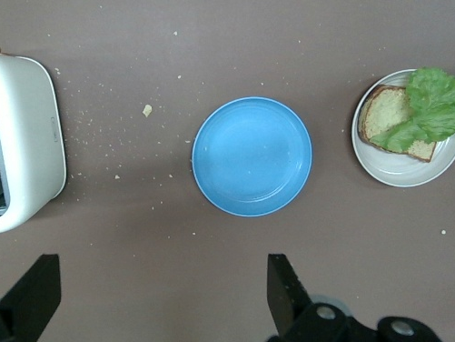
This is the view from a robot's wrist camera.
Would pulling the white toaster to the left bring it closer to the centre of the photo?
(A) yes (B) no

B

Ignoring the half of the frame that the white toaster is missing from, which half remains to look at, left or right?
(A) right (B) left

B

